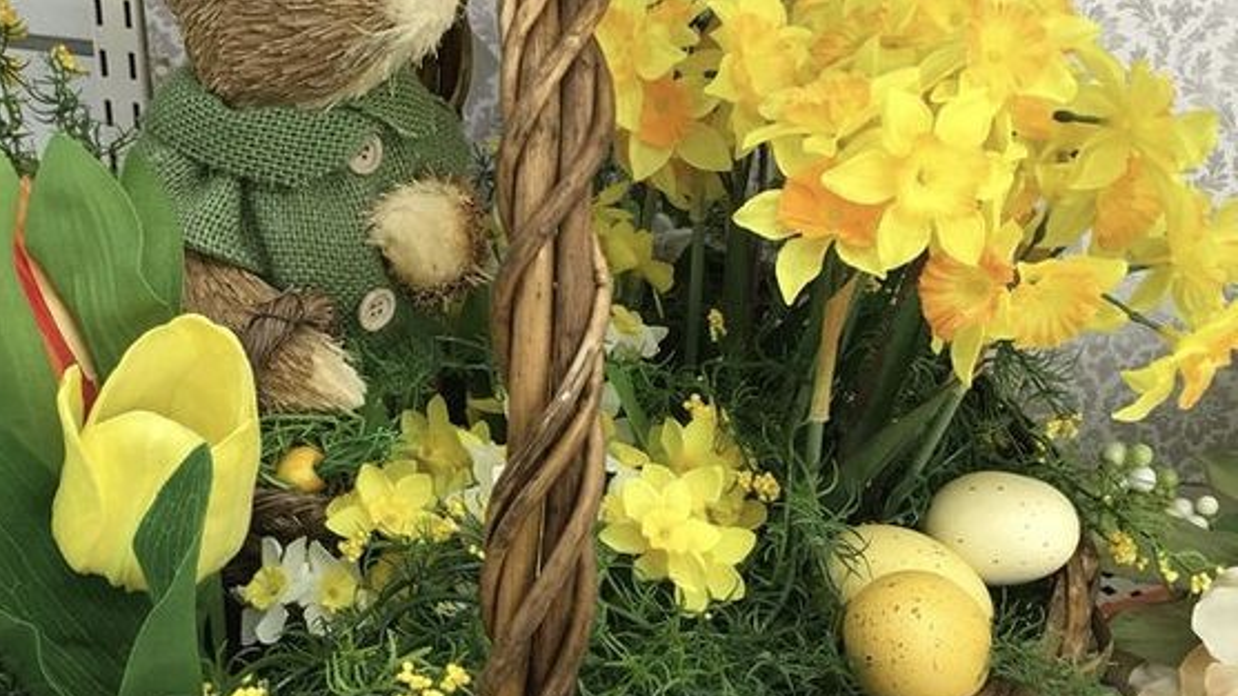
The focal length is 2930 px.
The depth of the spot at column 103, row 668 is 37.1 inches.
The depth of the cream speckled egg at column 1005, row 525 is 39.2 inches.
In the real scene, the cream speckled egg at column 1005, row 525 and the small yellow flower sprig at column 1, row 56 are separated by 15.9 inches, point to point.
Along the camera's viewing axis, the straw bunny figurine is 37.9 inches out.
